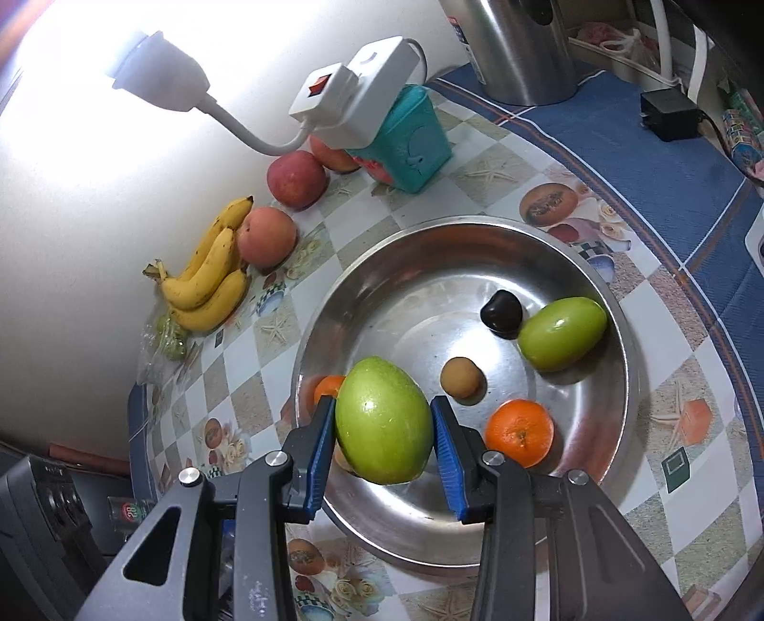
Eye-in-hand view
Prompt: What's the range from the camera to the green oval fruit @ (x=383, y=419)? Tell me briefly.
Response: Approximately 9.5 cm.

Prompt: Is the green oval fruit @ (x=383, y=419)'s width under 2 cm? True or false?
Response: False

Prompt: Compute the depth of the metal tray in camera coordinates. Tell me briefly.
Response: Close to 22.1 cm.

